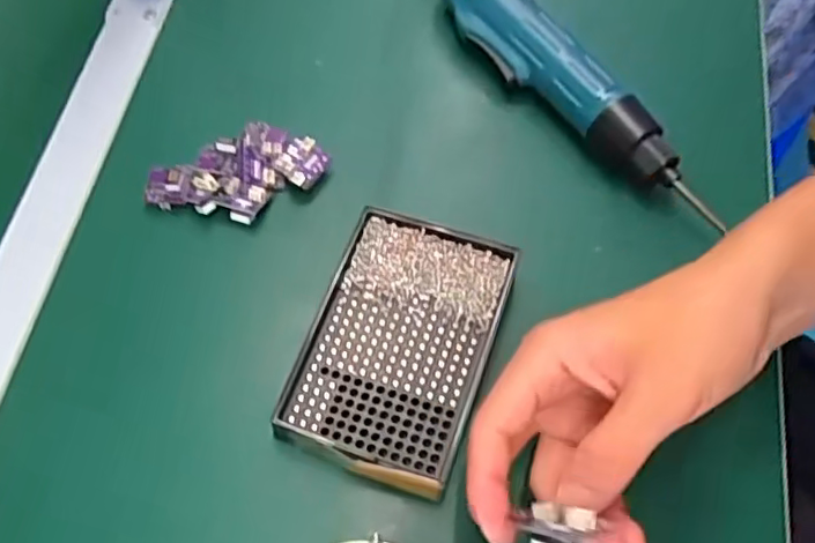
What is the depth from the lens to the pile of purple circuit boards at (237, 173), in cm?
39.8
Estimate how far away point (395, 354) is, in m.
0.336
